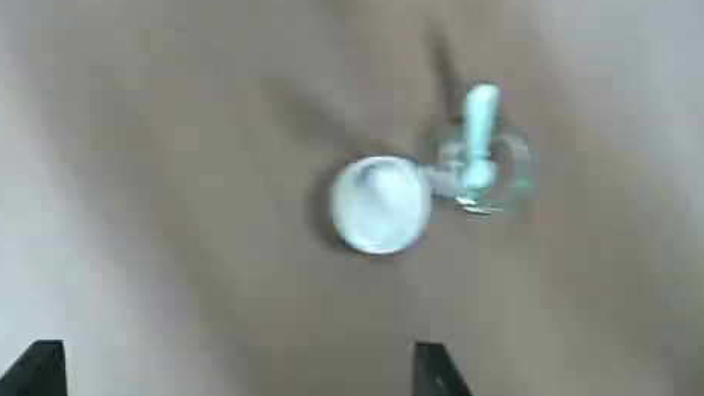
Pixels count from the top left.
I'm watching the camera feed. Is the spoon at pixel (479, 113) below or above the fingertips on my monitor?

In the picture, the spoon at pixel (479, 113) is above the fingertips.

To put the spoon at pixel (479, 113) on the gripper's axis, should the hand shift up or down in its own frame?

Move the gripper up.

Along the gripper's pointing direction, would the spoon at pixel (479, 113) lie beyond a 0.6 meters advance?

Nope.

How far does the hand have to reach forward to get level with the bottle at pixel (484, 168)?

It's 36 centimeters.

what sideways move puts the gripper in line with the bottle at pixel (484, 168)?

Approximately 18 centimeters to the right.

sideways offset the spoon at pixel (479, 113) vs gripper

It's 15 centimeters to the right.

